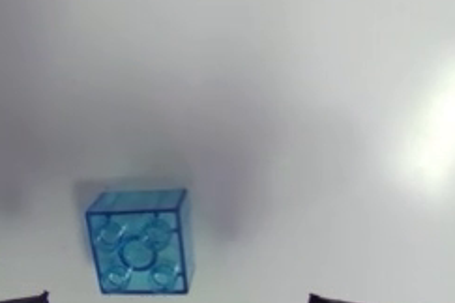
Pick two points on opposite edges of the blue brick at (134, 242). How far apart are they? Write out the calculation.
True size ≈ 3.2 cm
Edge pixels: (89, 243), (184, 241)
Size in the image = sqrt((184 - 89)^2 + (243 - 241)^2) = 95 px
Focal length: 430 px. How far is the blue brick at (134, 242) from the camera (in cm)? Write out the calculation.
Distance from the camera = focal length * true size / size in the image = 430 * 3.2 / 95 = 14.5 cm
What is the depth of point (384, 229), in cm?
14.3
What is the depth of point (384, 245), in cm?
14.6
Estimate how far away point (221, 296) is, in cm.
16.1
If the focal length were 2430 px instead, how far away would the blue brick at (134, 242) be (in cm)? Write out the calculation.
Distance from the camera = focal length * true size / size in the image = 2430 * 3.2 / 95 = 81.9 cm
